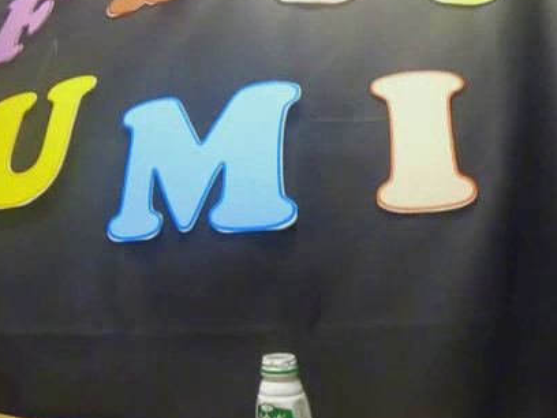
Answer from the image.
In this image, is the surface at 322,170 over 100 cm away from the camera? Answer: no
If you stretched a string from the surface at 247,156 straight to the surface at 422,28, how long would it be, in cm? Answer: roughly 43.4 cm
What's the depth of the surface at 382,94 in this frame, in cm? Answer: roughly 74.6 cm
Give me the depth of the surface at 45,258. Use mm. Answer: roughly 771 mm
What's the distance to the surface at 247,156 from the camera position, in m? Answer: roughly 0.751 m
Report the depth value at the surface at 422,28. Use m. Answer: roughly 0.783 m
